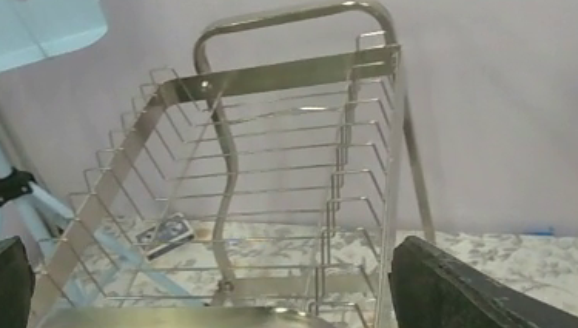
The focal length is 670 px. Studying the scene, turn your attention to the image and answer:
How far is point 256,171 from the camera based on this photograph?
3.204 ft

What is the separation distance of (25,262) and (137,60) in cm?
82.2

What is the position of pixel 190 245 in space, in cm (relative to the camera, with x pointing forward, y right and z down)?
(104.2, -15.7, 12.9)

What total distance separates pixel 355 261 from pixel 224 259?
0.202m

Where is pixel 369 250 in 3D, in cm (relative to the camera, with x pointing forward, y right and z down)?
(95.2, 10.9, 12.1)

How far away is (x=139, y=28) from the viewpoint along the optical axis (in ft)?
2.933

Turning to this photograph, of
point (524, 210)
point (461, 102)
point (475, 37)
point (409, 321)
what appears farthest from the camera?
point (524, 210)

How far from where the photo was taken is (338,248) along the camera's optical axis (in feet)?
3.183

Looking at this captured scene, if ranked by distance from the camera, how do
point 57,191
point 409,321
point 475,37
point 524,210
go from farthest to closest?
point 57,191
point 524,210
point 475,37
point 409,321

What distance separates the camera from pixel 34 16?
0.658 meters

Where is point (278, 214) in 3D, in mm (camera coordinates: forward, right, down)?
(1040, -19, 79)

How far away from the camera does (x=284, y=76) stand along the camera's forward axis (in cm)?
66.0

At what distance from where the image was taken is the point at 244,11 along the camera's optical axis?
832mm

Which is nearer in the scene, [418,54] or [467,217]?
[418,54]

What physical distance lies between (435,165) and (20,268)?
2.619 ft

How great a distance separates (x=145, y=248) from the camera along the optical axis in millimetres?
1039

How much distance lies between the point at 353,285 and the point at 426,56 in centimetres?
30.9

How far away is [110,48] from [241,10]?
0.720ft

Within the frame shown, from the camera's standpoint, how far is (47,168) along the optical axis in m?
1.140

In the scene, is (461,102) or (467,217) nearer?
(461,102)

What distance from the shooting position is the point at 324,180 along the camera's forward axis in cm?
96.9

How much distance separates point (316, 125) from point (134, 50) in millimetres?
274

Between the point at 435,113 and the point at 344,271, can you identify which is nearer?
the point at 435,113
